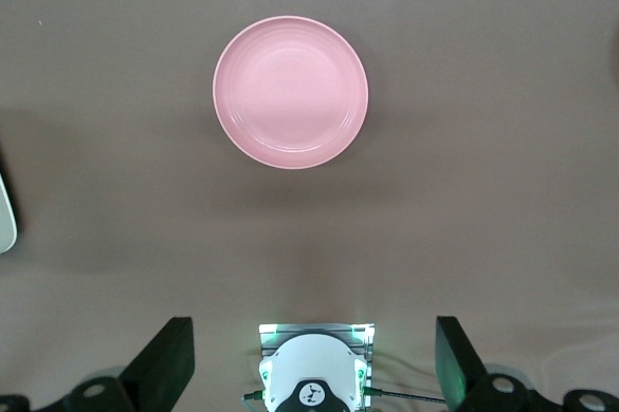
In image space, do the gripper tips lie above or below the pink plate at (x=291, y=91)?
In the shot, the gripper tips are below the pink plate at (x=291, y=91).
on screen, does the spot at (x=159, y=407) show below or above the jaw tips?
In the shot, the spot at (x=159, y=407) is below the jaw tips.
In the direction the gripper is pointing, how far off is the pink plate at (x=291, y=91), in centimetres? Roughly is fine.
Around 40 cm to go.
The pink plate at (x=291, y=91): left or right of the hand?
Left, that's it.
